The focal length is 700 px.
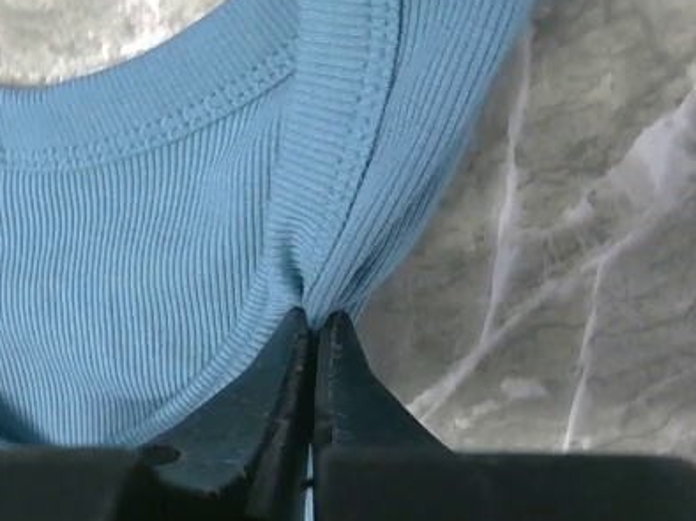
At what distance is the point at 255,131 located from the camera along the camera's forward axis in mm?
143

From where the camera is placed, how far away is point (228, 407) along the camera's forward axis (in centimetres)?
9.3

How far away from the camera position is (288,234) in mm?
140

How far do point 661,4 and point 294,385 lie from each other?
9.2 centimetres

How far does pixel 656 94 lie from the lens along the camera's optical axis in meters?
0.126

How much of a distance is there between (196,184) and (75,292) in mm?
41

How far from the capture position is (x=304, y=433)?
105 millimetres

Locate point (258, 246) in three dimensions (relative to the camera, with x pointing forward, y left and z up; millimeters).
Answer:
(150, 19, 3)

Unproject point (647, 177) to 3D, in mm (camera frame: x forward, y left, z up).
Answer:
(131, -57, 16)

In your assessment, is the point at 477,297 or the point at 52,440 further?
the point at 52,440

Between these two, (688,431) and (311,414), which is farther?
(688,431)

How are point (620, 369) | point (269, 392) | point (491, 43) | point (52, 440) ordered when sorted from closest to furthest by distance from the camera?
point (269, 392) → point (491, 43) → point (620, 369) → point (52, 440)

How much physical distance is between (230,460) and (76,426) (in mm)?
117

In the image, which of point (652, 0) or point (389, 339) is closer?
point (652, 0)

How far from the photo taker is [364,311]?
0.501 ft

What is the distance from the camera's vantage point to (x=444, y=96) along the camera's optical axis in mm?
123

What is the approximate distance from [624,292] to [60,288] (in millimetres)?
125

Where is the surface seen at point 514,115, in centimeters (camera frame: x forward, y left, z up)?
(13.3, -3.2, 2.8)

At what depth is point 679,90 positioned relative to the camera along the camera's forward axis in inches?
4.94

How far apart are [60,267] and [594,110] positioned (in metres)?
0.121

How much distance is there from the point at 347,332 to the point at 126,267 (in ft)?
0.195

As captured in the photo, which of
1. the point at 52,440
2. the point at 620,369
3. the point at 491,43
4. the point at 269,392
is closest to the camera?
the point at 269,392

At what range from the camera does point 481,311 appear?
14.7cm
